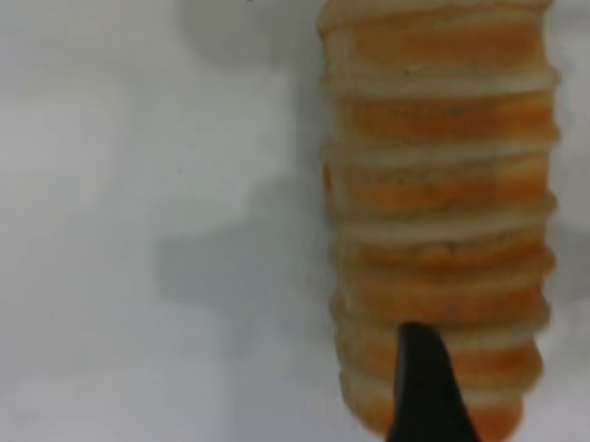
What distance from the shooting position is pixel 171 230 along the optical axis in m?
0.200

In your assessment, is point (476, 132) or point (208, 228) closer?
point (476, 132)

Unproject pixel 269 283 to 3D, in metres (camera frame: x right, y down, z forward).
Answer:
(-0.009, 0.021, 0.204)

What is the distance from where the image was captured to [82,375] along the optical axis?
21.2cm

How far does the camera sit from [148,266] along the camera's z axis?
0.667 feet

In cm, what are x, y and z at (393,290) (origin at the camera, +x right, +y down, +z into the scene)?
(2.5, 1.8, 15.3)

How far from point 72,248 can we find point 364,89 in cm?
11.4

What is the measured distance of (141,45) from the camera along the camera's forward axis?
18.9 cm

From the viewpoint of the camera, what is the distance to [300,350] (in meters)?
0.208

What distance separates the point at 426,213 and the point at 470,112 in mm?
27

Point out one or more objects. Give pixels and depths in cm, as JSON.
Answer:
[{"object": "bread", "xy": [436, 183], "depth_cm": 14.9}]

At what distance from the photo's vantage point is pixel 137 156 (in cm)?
19.6

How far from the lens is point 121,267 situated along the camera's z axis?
0.203 metres

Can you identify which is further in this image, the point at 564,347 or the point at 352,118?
the point at 564,347

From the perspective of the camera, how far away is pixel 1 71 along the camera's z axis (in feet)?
0.628

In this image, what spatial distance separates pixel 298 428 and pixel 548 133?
5.14 inches

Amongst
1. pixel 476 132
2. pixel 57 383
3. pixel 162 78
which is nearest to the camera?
pixel 476 132

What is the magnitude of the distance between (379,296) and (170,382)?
9.4 cm
